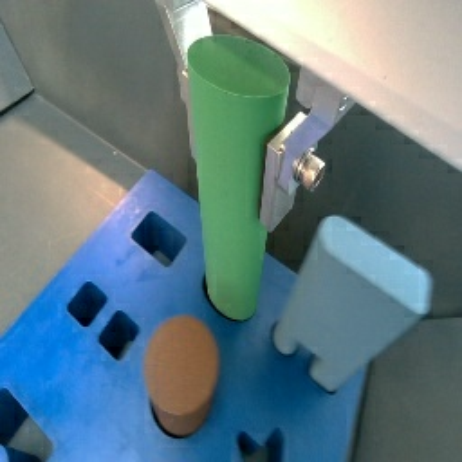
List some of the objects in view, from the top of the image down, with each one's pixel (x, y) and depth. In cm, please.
1. light blue plastic block: [354, 295]; 13.8 cm
2. brown oval cylinder: [181, 358]; 15.3 cm
3. blue board with holes: [71, 363]; 19.3 cm

